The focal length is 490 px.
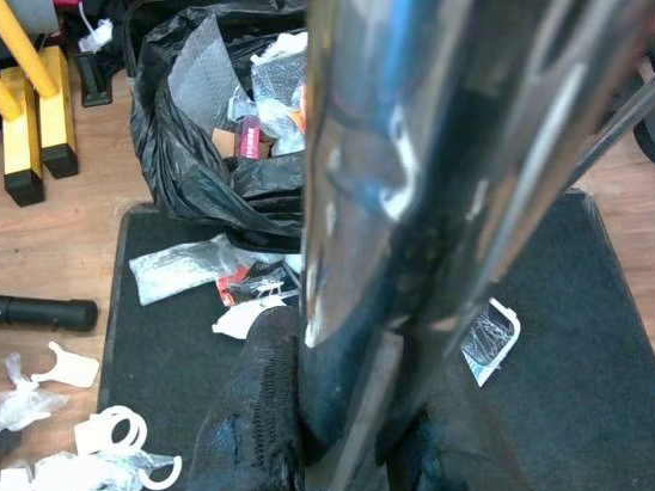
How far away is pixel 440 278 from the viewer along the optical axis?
56mm

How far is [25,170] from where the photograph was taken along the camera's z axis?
834 millimetres

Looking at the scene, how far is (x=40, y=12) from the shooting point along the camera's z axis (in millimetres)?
809

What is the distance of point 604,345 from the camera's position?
0.805 m

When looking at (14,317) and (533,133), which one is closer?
(533,133)

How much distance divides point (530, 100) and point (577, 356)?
86.6 centimetres

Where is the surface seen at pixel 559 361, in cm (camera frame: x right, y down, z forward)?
(37.5, 18.7, 78.7)

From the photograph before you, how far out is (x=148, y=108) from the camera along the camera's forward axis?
0.661m

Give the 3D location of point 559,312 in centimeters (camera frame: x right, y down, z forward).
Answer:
(39.3, 11.3, 82.4)

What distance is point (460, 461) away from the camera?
6.2 cm

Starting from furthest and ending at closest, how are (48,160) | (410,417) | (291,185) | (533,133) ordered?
(48,160) → (291,185) → (410,417) → (533,133)

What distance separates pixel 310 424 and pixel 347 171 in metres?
0.038

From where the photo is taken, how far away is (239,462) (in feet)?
0.194

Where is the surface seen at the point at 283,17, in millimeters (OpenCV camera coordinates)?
(-69, -363, 753)

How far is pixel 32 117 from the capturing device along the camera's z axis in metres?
0.897

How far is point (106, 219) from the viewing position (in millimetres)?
860

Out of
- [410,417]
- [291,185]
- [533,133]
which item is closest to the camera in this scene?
[533,133]

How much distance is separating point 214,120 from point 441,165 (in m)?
0.759

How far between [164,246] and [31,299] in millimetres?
220

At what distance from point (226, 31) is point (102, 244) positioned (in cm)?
42.3

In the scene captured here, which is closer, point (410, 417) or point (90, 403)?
point (410, 417)

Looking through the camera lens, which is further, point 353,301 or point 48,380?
point 48,380

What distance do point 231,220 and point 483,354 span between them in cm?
41.5
